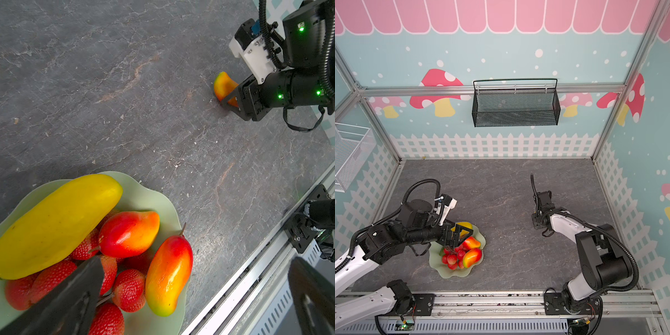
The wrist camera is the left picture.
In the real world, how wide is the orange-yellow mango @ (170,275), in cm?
4.8 cm
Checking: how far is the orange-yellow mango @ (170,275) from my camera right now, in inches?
Maybe 8.4 in.
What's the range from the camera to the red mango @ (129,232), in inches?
8.4 in or so.
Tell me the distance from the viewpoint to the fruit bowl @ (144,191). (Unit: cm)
Its depth is about 25.1 cm.
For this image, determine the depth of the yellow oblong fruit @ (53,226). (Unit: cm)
Looks like 17.0 cm.
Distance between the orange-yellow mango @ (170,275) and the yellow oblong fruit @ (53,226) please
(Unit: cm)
I get 12.7 cm.
